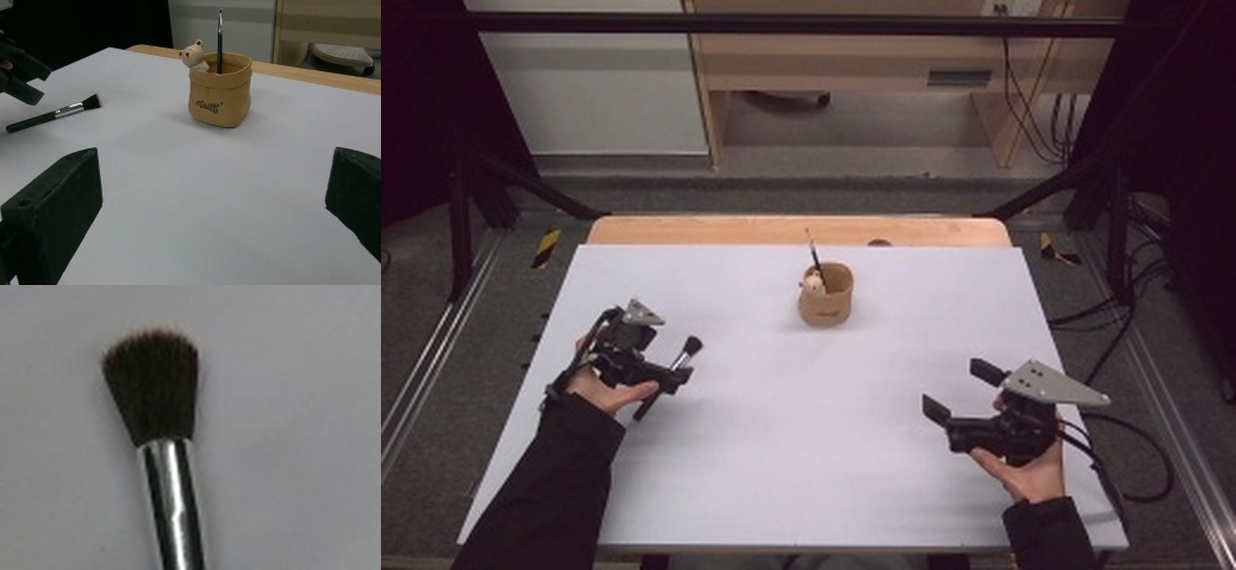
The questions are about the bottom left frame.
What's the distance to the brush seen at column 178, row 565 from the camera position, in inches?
around 5.7 inches
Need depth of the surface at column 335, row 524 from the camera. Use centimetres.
around 15.7 centimetres
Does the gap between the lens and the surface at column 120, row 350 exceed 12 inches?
no
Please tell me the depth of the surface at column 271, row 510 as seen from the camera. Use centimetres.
around 15.9 centimetres
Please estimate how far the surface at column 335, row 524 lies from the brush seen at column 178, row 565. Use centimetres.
around 4.2 centimetres
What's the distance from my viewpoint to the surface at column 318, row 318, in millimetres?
around 182 millimetres
